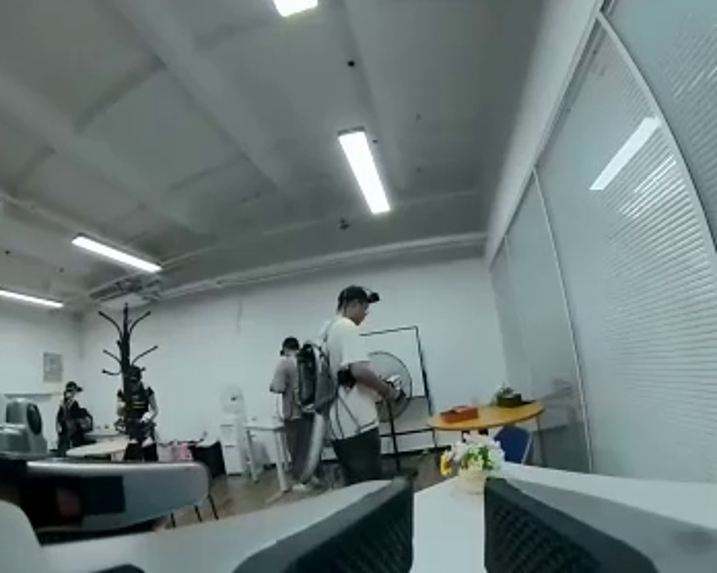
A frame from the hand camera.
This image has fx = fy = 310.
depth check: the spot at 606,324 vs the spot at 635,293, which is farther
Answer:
It would be the spot at 606,324.
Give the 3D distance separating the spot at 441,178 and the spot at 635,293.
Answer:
Just about 3.61 metres.
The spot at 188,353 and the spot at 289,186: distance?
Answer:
Just about 3.52 metres.
